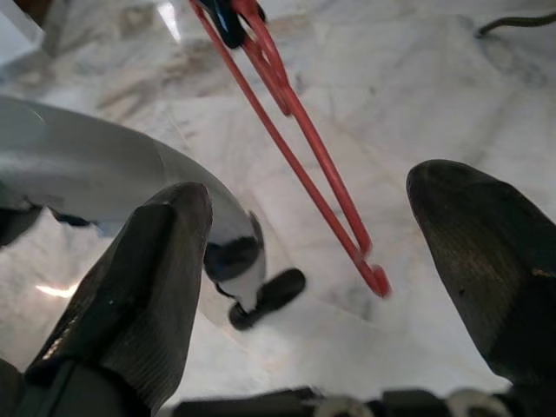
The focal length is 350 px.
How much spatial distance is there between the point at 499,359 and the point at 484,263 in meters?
0.02

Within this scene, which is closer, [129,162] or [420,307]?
[129,162]

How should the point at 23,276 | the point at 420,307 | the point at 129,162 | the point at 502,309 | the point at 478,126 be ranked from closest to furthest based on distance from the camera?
1. the point at 502,309
2. the point at 129,162
3. the point at 420,307
4. the point at 478,126
5. the point at 23,276

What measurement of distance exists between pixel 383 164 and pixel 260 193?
1.090 feet

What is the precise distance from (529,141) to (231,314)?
81.7 cm

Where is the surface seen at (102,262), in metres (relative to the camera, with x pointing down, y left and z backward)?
(0.011, 0.034, -0.068)

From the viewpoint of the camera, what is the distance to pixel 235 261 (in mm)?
467

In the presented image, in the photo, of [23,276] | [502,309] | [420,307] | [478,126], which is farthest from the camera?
[23,276]

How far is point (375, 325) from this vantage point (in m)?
0.70

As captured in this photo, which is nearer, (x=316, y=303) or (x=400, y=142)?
(x=316, y=303)

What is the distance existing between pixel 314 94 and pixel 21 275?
1041 millimetres

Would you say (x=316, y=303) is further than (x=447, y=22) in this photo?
No

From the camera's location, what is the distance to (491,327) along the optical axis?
7.0cm

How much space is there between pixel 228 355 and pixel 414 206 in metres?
0.74

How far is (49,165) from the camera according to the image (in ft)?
0.85

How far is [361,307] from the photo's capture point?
0.73 m

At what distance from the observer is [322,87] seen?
109.4 cm

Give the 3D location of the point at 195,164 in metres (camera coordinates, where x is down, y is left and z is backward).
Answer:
(-0.042, 0.089, -0.376)

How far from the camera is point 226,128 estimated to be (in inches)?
44.44

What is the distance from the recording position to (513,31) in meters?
0.99

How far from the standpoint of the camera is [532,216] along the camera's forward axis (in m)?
0.07

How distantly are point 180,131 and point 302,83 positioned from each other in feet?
1.44

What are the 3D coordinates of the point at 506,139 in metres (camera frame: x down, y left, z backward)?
(-0.158, -0.563, -0.855)
